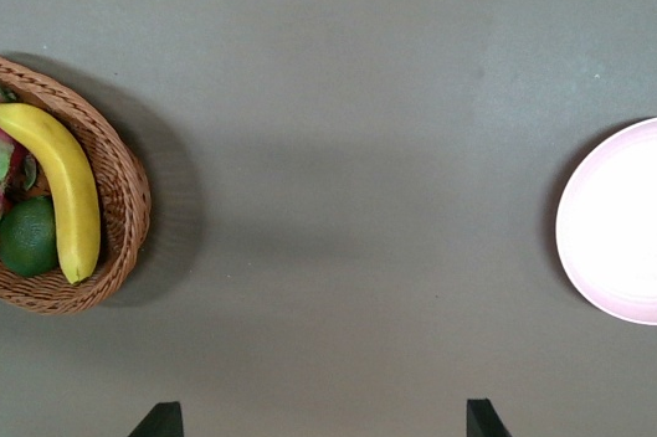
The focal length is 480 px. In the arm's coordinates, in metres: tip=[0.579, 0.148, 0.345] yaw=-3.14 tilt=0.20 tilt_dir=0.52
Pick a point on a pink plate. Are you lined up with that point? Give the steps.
Pink plate: at (653, 220)
Going straight down, the gripper lands at: (401, 221)
Error right in the picture: about 0.240 m
Error up in the picture: about 0.007 m
Picture right, in the arm's axes = (cos(yaw), sin(yaw)) = (cos(-3.14), sin(-3.14)) = (-1.000, -0.002)
Picture up, in the arm's axes = (-sin(yaw), cos(yaw)) = (0.002, -1.000)
Move = error right * picture right + error up * picture up = 0.240 * (-1.000, -0.002) + 0.007 * (0.002, -1.000) = (-0.240, -0.007) m
New position = tip + move = (0.579, 0.148) + (-0.240, -0.007) = (0.339, 0.141) m
Length of the move = sqrt((-0.240)^2 + (-0.007)^2) = 0.240 m
Lined up (within 0.02 m)? 0.240 >= 0.02, so no
